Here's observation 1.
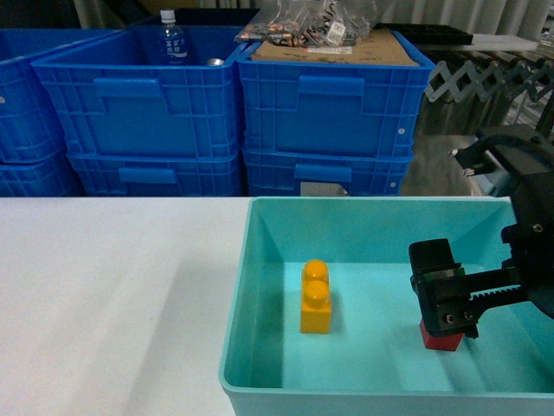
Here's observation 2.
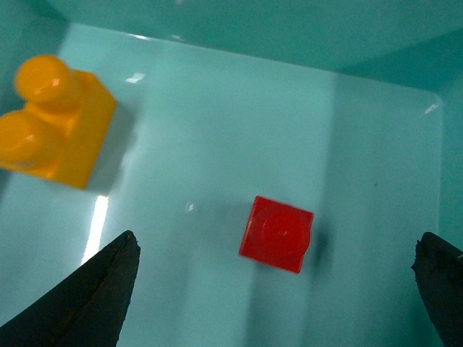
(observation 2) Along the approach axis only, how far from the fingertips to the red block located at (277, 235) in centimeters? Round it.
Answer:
3 cm
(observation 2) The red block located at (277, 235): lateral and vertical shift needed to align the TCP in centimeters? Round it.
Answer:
right 0 cm and down 3 cm
